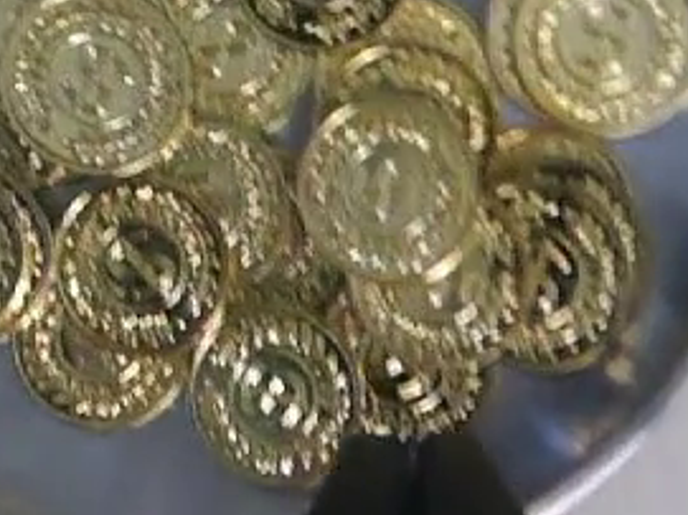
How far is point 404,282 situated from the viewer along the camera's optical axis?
9.11 inches

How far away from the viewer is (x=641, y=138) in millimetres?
228

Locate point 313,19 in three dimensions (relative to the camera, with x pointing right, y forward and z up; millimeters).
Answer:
(-6, 231, 44)

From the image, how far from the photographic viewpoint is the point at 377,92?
9.09 inches

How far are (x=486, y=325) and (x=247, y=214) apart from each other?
0.162ft

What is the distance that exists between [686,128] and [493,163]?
0.118 ft

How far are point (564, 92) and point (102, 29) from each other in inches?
3.39

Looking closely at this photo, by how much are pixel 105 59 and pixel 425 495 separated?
0.149m

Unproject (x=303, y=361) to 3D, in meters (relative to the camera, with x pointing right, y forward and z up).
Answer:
(-0.008, 0.237, -0.019)

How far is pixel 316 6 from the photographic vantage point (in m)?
0.230

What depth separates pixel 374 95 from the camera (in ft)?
0.758

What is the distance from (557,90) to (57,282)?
0.328 feet

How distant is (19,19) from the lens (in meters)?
0.231

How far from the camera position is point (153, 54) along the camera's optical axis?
23.2 centimetres

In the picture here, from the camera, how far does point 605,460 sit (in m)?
0.225

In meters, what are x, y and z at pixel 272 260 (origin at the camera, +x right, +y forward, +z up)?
(-0.013, 0.237, 0.000)

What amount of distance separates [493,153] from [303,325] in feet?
0.158

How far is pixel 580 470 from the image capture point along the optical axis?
0.227 metres
